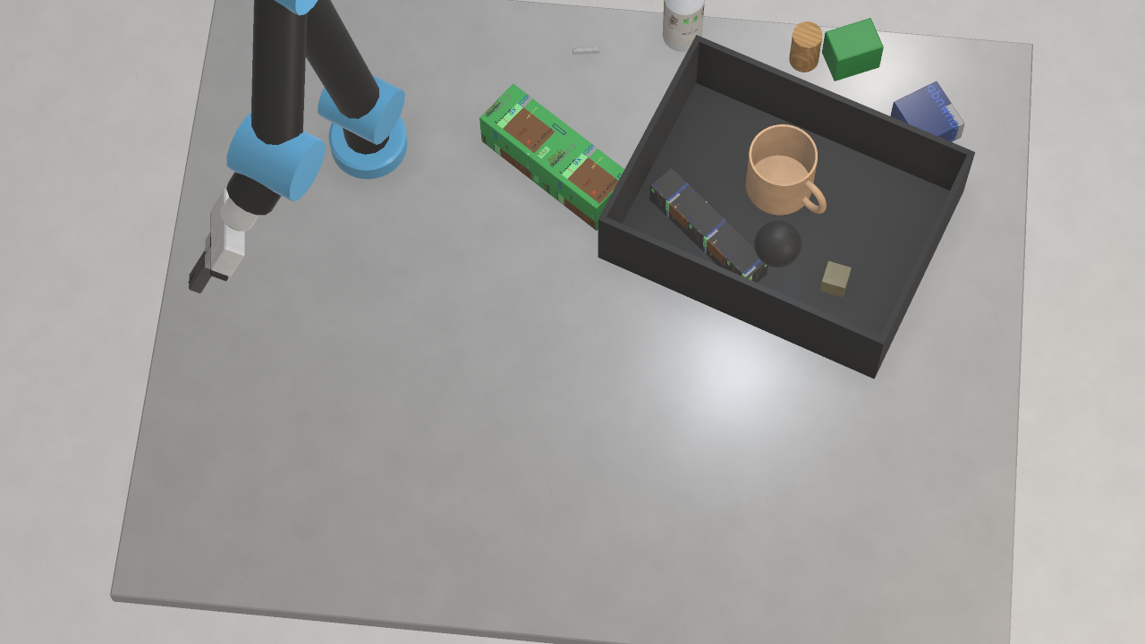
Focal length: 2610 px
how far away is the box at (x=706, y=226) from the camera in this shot The depth is 3.43 meters.
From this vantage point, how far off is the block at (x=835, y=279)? I'd say 3.42 meters.
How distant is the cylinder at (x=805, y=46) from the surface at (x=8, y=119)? ~1.47 meters
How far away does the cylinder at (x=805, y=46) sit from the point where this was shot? About 3.51 meters.
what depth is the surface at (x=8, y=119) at Around 4.30 meters.
